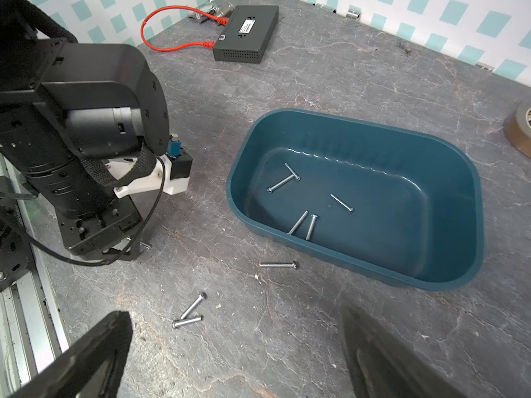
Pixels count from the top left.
**sideways move needed to align with the teal storage box @ (372, 268)?**
122 mm right

**How far must you still advance to be level with the teal storage box @ (372, 268)?**
95 mm

